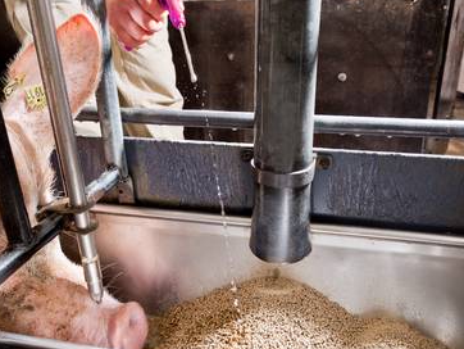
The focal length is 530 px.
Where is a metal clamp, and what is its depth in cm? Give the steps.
Pixel: (285, 177)
Opposite edges: (255, 177), (313, 176)
Size in the image = √((313 − 255)² + (177 − 176)²) = 58 px
Real size ≈ 6.9 cm
Distance from the camera = focal length × real size / size in the image = 530 × 6.9 / 58 = 63.1 cm
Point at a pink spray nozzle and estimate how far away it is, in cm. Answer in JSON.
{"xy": [172, 4], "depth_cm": 75.8}
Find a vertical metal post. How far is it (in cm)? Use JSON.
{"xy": [108, 93], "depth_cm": 76.7}
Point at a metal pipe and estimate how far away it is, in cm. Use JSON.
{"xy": [321, 123], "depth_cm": 76.6}
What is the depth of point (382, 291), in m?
0.833
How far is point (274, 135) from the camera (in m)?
0.606
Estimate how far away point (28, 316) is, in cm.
67.0
